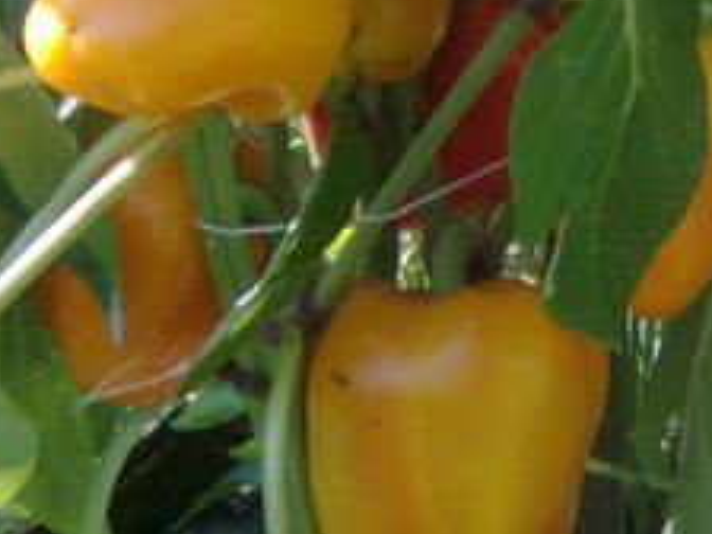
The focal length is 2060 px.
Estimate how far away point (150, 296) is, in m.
0.558
